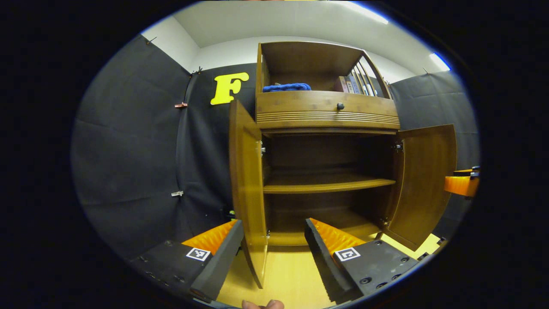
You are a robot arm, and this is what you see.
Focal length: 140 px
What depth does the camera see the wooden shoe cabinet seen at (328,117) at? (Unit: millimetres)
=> 414 millimetres
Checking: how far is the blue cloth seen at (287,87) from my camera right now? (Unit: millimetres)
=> 476 millimetres
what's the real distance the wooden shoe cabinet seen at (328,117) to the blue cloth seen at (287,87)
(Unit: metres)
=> 0.22 metres
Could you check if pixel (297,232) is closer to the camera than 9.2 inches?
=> no
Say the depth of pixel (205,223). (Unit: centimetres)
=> 88 centimetres
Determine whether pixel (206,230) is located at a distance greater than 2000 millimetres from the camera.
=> no
